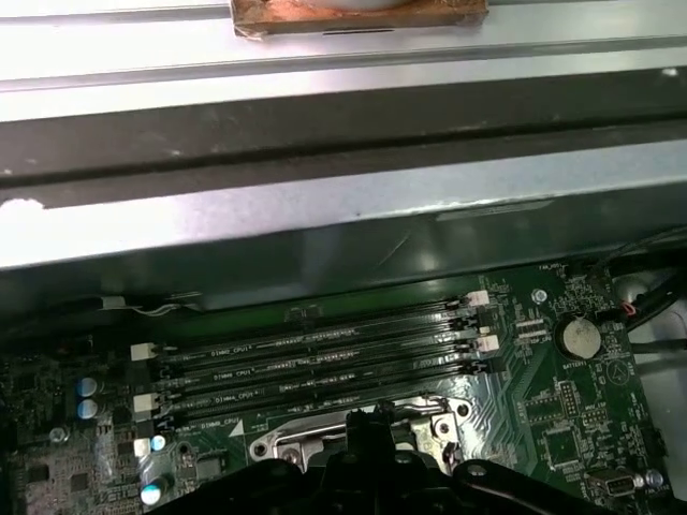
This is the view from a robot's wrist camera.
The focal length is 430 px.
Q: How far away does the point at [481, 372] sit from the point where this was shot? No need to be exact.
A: Around 0.21 m.
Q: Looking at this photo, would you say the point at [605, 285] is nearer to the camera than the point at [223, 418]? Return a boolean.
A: False
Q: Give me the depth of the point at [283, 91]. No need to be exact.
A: Around 0.24 m.
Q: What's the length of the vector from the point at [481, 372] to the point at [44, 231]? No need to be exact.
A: Around 0.19 m.
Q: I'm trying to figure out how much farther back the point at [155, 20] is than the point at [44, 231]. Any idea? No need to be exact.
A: Around 0.20 m.
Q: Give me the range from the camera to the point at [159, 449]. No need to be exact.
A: Around 0.18 m.
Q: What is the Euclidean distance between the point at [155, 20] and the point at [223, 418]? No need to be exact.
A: Around 0.23 m.
